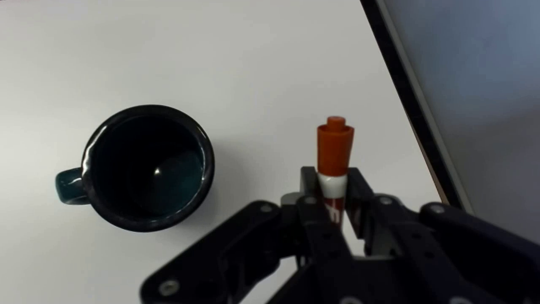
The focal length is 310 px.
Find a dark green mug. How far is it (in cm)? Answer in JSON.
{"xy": [171, 181], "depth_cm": 33.4}
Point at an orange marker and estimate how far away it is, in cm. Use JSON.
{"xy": [336, 152], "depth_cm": 14.8}
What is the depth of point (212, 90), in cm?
36.9
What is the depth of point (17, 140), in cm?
32.1
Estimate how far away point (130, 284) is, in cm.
31.6
